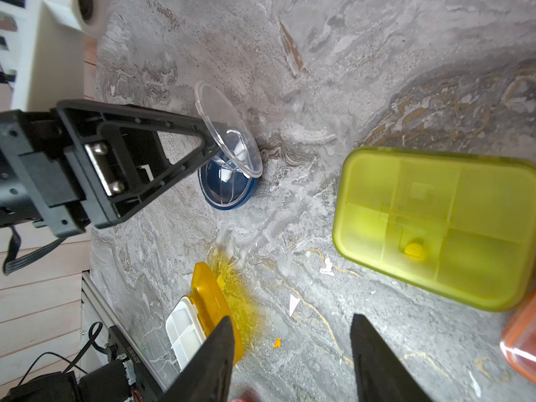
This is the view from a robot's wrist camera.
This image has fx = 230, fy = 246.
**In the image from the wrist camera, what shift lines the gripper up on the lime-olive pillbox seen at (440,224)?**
Right: 2.9 inches, up: 1.0 inches.

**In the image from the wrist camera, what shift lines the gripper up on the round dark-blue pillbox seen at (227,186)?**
Left: 2.7 inches, up: 0.0 inches.

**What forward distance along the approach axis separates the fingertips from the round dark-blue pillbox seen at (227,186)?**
5.5 inches.

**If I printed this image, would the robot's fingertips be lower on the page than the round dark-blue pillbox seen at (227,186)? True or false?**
True.

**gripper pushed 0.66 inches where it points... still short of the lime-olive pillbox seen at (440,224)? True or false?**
True.

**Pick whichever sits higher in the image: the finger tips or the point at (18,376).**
The finger tips.

